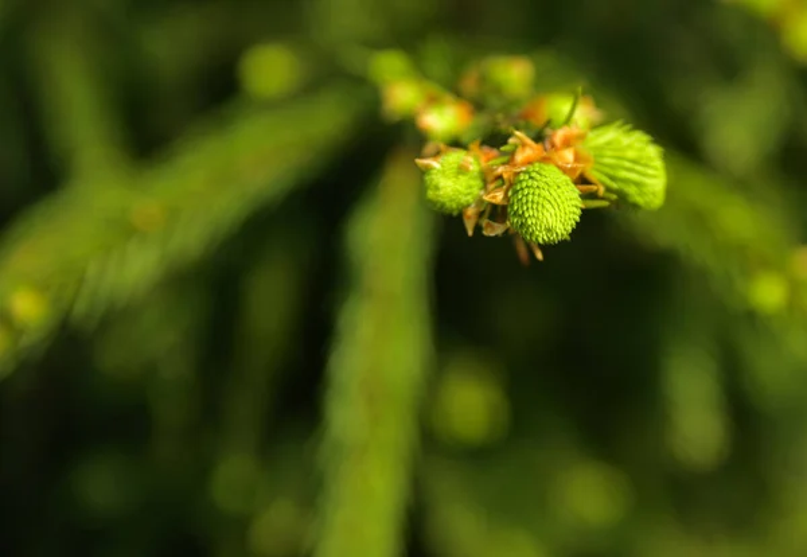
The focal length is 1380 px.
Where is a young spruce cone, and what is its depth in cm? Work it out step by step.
Pixel: (544, 205)
Edges: (538, 163), (549, 242)
Span in pixels = sqrt((549 - 538)^2 + (242 - 163)^2) = 80 px
Real span ≈ 1.1 cm
Depth = focal length * real span / span in pixels = 1380 * 1.1 / 80 = 19.0 cm
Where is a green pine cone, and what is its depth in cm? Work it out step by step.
Pixel: (628, 164)
Edges: (596, 128), (663, 203)
Span in pixels = sqrt((663 - 596)^2 + (203 - 128)^2) = 101 px
Real span ≈ 1.5 cm
Depth = focal length * real span / span in pixels = 1380 * 1.5 / 101 = 20.5 cm
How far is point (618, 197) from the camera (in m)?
0.200
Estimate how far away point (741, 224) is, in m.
0.235
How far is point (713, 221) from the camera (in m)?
0.237
